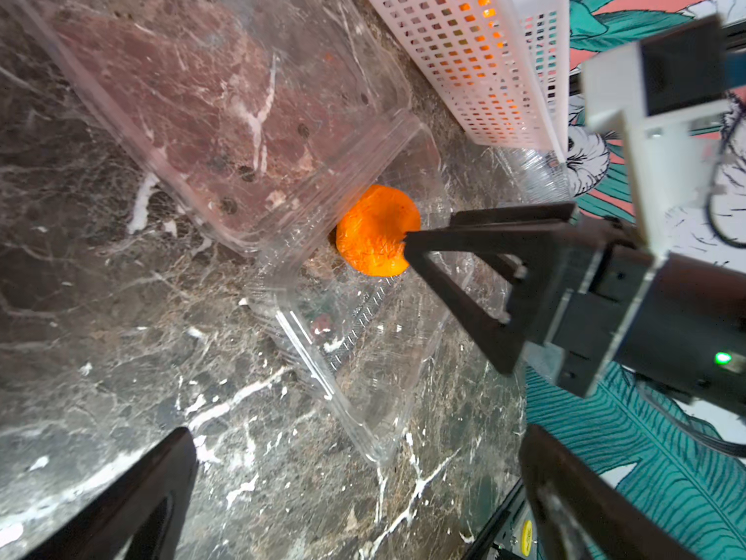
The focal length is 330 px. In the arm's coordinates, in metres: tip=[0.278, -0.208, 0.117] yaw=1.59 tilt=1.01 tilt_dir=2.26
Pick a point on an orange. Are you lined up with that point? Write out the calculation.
Orange: pixel (374, 227)
Spot straight below the gripper: (186, 380)
Offset right in the picture ≈ 0.098 m
Offset up in the picture ≈ 0.077 m
Picture right, in the arm's axes = (cos(yaw), sin(yaw)) = (cos(1.59), sin(1.59)) = (-0.019, 1.000)
Picture up, in the arm's axes = (-sin(yaw), cos(yaw)) = (-1.000, -0.019)
Move = offset right × picture right + offset up × picture up = 0.098 × (-0.019, 1.000) + 0.077 × (-1.000, -0.019) = (-0.079, 0.097) m
Target = tip + move = (0.278, -0.208) + (-0.079, 0.097) = (0.199, -0.111) m
Distance to move = √((-0.079)² + 0.097²) = 0.125 m
Lined up (within 0.02 m)? 0.125 ≥ 0.02, so no
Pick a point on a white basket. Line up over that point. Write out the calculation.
White basket: pixel (460, 14)
Spot straight below the gripper: (186, 380)
Offset right in the picture ≈ 0.152 m
Offset up in the picture ≈ 0.228 m
Picture right, in the arm's axes = (cos(yaw), sin(yaw)) = (cos(1.59), sin(1.59)) = (-0.019, 1.000)
Picture up, in the arm's axes = (-sin(yaw), cos(yaw)) = (-1.000, -0.019)
Move = offset right × picture right + offset up × picture up = 0.152 × (-0.019, 1.000) + 0.228 × (-1.000, -0.019) = (-0.231, 0.148) m
Target = tip + move = (0.278, -0.208) + (-0.231, 0.148) = (0.047, -0.060) m
Distance to move = √((-0.231)² + 0.148²) = 0.274 m
Lined up before the move (within 0.02 m)? 0.274 ≥ 0.02, so no
